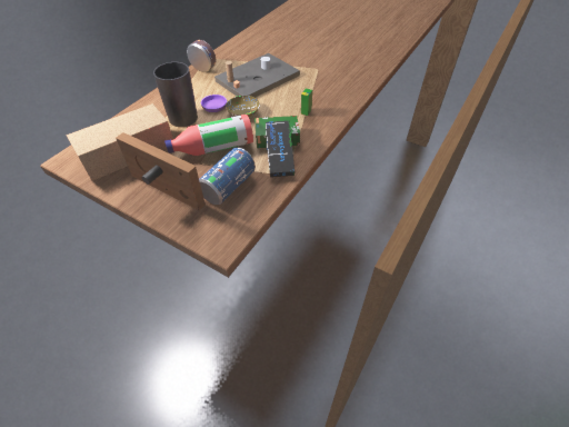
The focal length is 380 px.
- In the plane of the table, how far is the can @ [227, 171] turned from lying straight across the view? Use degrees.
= 57
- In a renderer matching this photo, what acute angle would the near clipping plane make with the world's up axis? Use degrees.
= 50
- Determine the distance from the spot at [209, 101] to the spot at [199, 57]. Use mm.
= 167
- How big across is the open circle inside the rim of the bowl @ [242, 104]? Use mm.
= 85
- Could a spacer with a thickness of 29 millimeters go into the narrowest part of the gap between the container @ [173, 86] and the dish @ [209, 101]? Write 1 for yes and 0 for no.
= 0
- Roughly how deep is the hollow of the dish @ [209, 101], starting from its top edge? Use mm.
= 12
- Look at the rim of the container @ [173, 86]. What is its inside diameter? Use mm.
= 77
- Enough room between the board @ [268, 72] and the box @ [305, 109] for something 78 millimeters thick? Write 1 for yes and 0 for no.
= 1
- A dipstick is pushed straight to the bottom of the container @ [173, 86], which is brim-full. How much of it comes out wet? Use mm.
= 132
